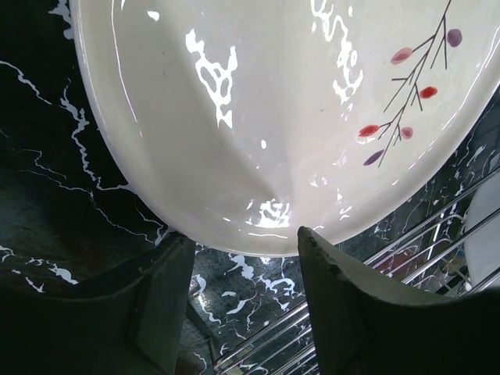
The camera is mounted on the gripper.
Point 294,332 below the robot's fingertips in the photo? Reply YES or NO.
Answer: YES
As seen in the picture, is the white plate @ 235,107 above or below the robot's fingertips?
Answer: above
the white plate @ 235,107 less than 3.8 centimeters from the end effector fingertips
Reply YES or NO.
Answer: NO
